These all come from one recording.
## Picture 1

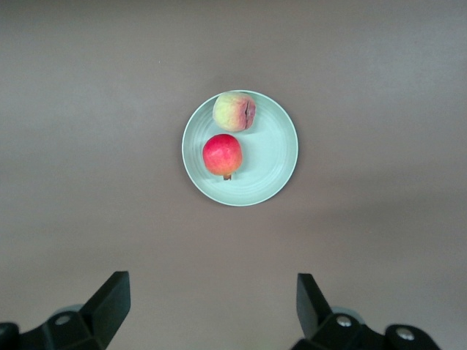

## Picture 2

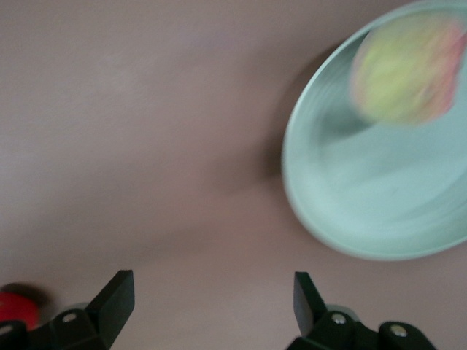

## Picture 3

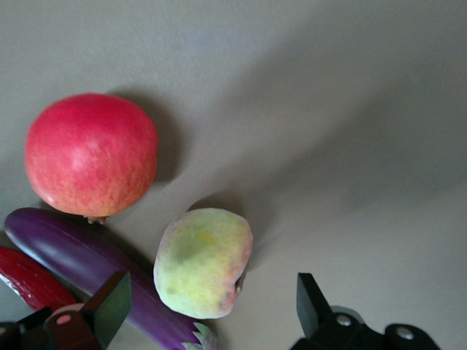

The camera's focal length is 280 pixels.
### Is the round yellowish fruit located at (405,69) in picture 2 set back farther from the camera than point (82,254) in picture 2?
no

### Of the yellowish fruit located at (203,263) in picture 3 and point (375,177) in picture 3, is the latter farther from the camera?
yes

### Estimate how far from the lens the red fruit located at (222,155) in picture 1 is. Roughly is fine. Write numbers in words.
four hundred ninety-seven millimetres

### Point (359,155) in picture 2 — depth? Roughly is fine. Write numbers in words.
two hundred sixty-eight millimetres

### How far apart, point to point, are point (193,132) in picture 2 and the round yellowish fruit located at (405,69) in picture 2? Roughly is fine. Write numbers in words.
one hundred seventy-six millimetres

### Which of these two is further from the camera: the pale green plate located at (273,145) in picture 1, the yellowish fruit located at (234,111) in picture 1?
the pale green plate

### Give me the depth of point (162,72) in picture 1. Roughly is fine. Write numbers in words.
five hundred sixty-one millimetres

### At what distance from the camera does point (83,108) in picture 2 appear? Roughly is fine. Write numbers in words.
two hundred sixty-six millimetres

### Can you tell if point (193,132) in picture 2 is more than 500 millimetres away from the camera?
no

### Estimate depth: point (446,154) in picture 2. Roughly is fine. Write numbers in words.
two hundred sixty-four millimetres

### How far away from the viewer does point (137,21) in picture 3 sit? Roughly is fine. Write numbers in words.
one hundred eighty-six millimetres

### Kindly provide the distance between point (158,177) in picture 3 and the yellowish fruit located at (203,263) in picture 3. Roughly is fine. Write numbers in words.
eighty-one millimetres

